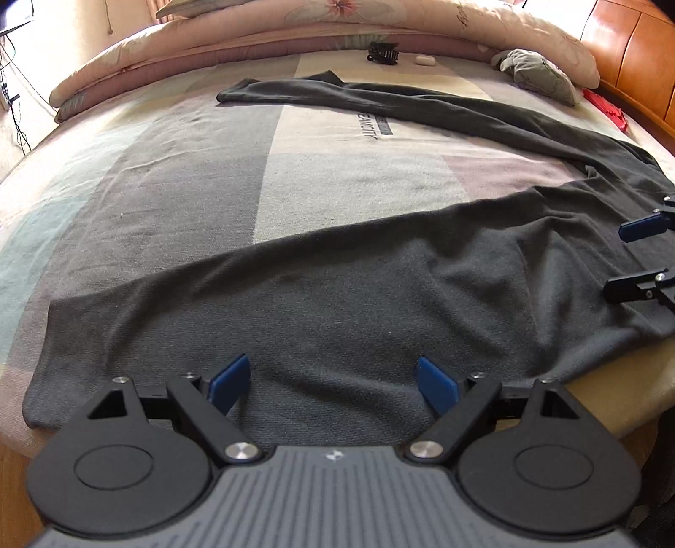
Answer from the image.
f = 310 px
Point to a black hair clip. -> (x=383, y=52)
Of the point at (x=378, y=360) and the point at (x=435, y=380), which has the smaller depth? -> Looks like the point at (x=435, y=380).
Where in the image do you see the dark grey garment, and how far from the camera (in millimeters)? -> (x=359, y=295), 180 millimetres
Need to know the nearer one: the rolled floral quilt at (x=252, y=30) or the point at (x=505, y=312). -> The point at (x=505, y=312) is the nearer one.
